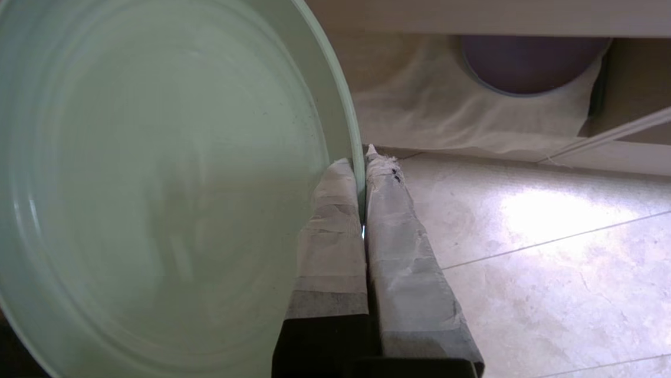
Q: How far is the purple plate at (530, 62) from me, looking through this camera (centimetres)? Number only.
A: 55.7
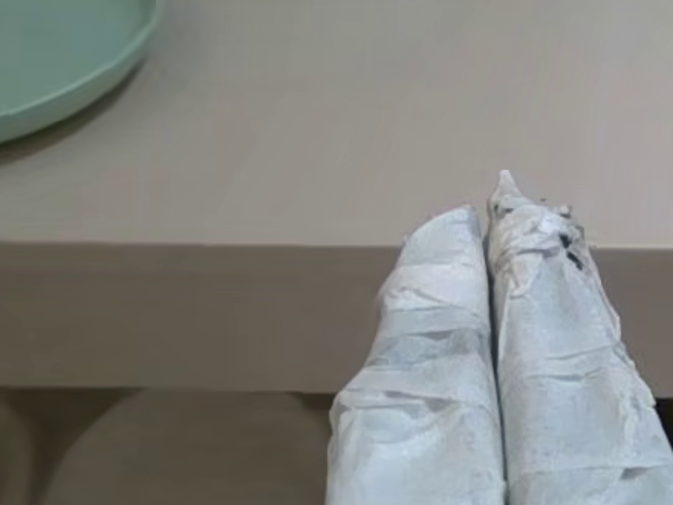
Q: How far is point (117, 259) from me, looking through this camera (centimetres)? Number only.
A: 37.8
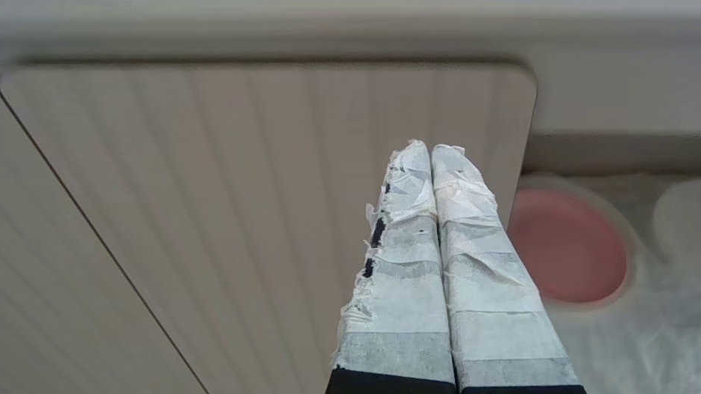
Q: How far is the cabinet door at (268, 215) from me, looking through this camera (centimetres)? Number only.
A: 44.8
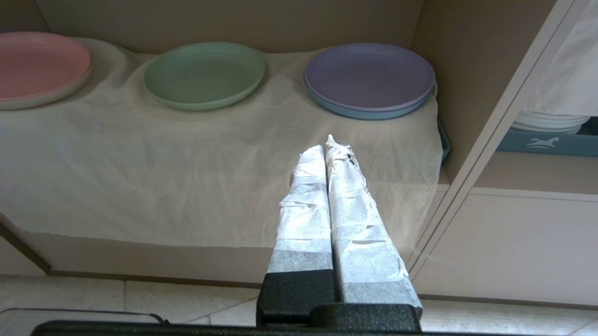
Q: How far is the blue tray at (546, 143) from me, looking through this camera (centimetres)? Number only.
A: 47.3
